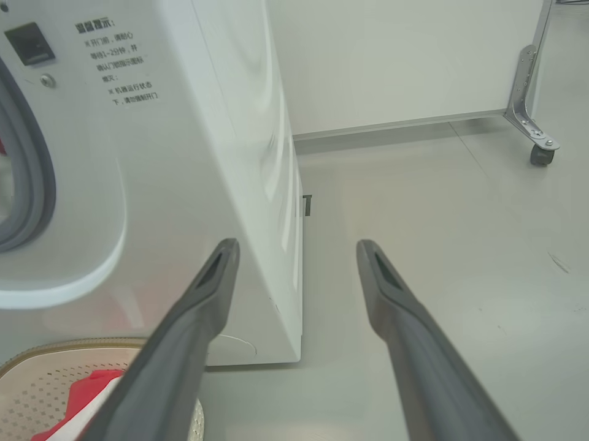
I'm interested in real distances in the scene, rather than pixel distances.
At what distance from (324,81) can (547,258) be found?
0.606 m

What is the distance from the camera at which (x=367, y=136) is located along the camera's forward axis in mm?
982

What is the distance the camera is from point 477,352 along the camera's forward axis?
0.421 m

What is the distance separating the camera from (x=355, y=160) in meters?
0.887

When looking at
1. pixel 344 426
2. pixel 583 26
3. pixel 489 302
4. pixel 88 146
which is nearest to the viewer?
pixel 88 146

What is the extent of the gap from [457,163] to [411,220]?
0.254 metres

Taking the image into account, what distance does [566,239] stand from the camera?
54.7 centimetres

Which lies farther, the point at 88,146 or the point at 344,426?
the point at 344,426

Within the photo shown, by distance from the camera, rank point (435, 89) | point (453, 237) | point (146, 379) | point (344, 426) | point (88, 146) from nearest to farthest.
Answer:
point (146, 379) → point (88, 146) → point (344, 426) → point (453, 237) → point (435, 89)

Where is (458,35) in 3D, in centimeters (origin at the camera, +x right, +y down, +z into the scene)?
(36.7, -41.7, 70.7)

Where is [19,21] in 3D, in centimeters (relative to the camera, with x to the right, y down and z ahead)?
(-15.5, -11.3, 16.4)

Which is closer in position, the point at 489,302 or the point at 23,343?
the point at 23,343

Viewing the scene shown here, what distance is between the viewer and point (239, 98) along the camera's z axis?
27.9cm

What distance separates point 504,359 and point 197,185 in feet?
1.526

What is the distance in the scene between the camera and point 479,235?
0.591 meters

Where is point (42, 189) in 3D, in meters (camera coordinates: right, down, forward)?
(-0.207, -0.026, 0.236)

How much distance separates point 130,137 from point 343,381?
0.406 meters

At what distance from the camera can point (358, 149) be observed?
93.4cm

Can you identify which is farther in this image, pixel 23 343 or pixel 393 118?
pixel 393 118

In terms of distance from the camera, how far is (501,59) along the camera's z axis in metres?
0.735

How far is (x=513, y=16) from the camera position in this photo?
2.235 feet

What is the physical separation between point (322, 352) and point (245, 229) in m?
0.301

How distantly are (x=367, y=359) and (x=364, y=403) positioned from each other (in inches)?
2.52
